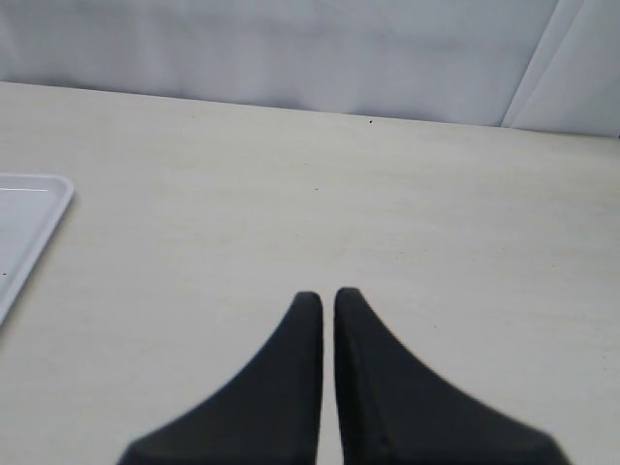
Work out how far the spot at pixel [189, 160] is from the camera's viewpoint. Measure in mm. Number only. 554
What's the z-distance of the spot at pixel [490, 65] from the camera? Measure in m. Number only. 0.657
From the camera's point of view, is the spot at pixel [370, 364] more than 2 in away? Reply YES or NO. YES
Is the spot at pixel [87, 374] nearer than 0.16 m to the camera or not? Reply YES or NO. NO
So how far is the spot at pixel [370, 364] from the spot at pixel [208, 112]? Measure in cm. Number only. 63.2
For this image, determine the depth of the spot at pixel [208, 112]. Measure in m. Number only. 0.670
